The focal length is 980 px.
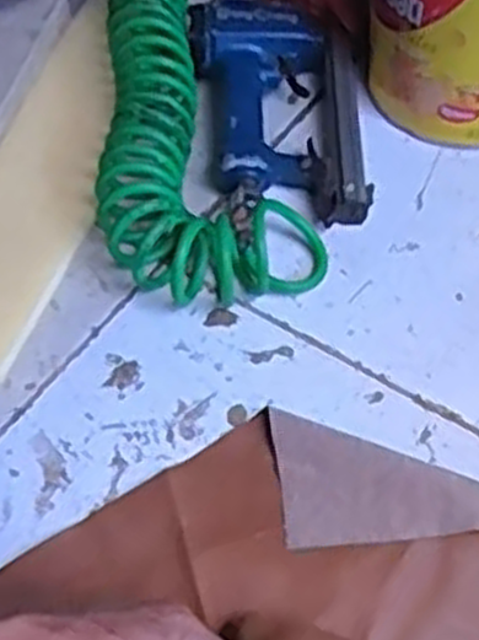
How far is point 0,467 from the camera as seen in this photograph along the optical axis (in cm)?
61.7

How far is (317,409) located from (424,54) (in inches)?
10.68

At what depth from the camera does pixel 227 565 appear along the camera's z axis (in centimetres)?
56.3

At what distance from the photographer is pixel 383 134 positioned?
75.1cm

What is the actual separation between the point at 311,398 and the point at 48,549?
0.186 meters

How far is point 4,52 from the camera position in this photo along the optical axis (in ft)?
2.536

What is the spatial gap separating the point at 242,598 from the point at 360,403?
15.0 centimetres

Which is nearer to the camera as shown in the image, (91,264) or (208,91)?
(91,264)

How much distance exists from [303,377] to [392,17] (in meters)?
0.268

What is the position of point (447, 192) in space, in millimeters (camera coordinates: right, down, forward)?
(154, -94, 721)

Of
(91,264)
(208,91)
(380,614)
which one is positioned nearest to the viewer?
(380,614)

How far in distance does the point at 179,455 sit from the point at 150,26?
326mm

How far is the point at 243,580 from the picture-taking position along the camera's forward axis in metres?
0.555

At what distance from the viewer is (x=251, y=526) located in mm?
575

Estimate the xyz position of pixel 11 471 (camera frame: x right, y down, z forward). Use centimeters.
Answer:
(-13.9, 9.4, 61.3)

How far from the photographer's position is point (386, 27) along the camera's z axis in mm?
721

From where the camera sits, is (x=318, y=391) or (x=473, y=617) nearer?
(x=473, y=617)

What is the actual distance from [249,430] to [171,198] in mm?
170

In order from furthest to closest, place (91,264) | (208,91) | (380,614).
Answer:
(208,91) > (91,264) > (380,614)

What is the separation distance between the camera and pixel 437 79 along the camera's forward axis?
28.01 inches

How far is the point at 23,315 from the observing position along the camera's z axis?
67.1 cm

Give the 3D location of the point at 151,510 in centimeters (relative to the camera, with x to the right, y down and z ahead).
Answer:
(-5.3, 11.6, 59.3)
